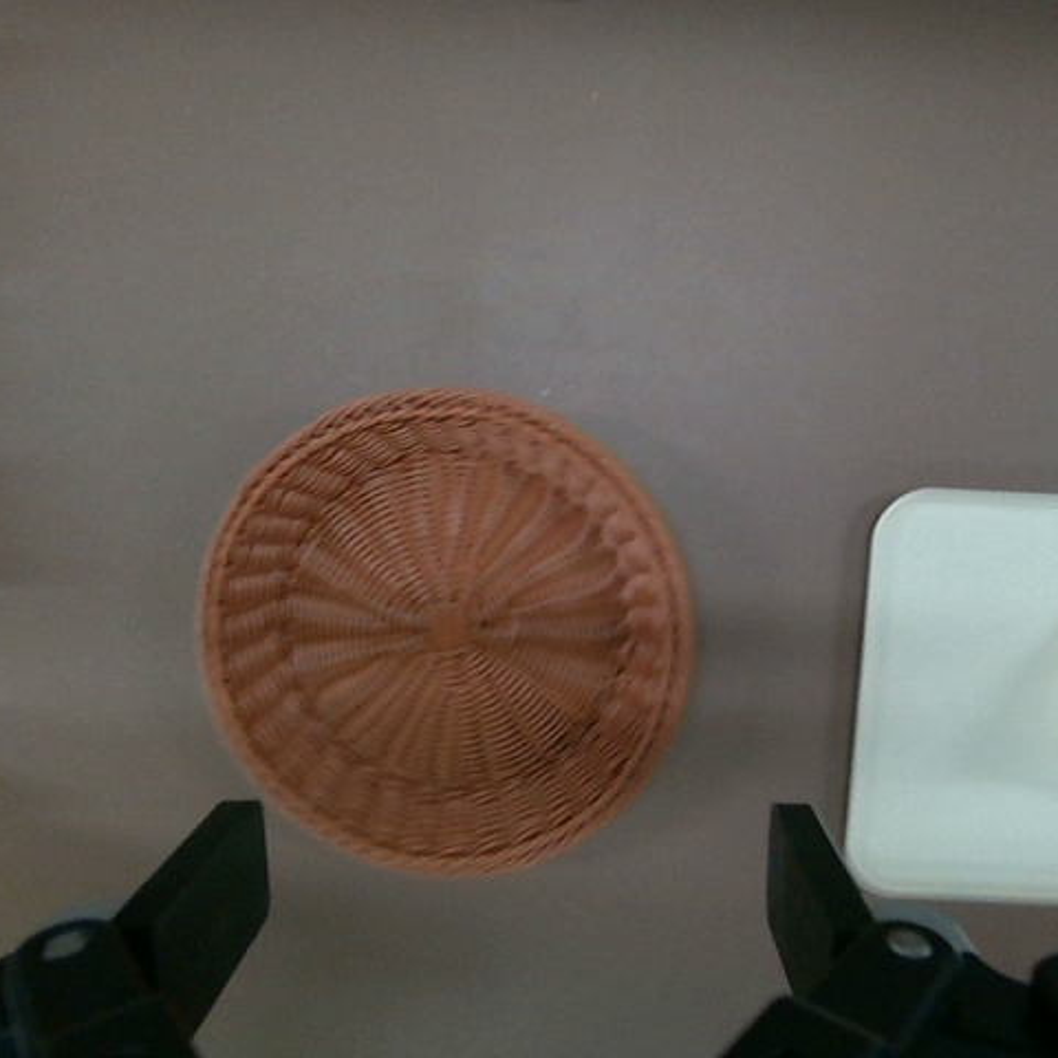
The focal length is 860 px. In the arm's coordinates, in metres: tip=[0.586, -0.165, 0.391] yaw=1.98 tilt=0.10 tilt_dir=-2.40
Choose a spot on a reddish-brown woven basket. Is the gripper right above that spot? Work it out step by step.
Reddish-brown woven basket: at (446, 629)
Spot straight below the gripper: (584, 580)
Offset right in the image ~ -0.089 m
Offset up in the image ~ -0.031 m
Image right, in the arm's axes = (cos(yaw), sin(yaw)) = (cos(1.98), sin(1.98)) = (-0.398, 0.917)
Image up, in the arm's axes = (-sin(yaw), cos(yaw)) = (-0.917, -0.398)
Move = offset right * image right + offset up * image up = -0.089 * (-0.398, 0.917) + (-0.031) * (-0.917, -0.398) = (0.064, -0.069) m
Target = tip + move = (0.586, -0.165) + (0.064, -0.069) = (0.650, -0.234) m
Length of the move = sqrt(0.064**2 + (-0.069)**2) = 0.094 m
Lined up (within 0.02 m)? 0.094 >= 0.02, so no
